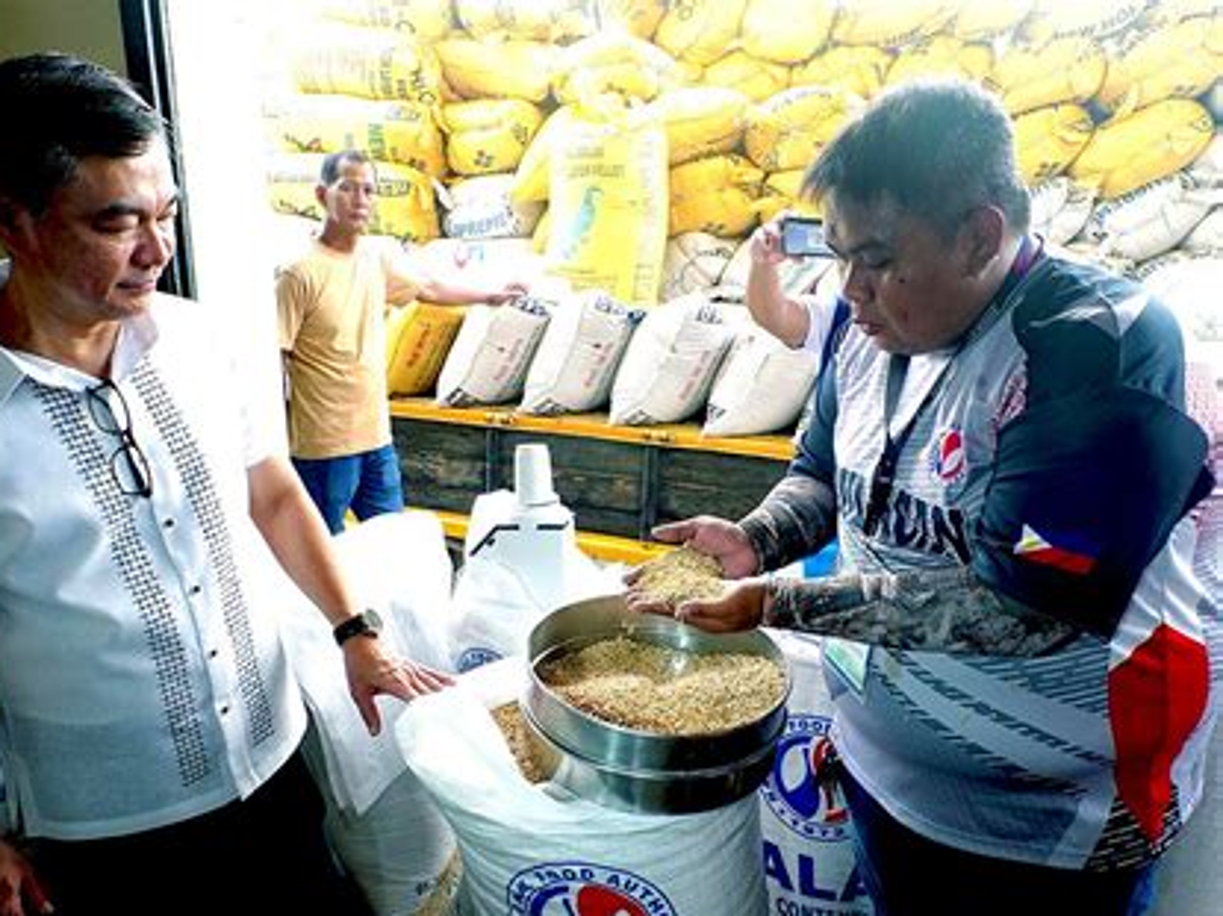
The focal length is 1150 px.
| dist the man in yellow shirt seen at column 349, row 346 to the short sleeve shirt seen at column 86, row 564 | 1.69 m. |
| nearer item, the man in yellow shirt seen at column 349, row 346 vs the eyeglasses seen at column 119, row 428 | The eyeglasses. |
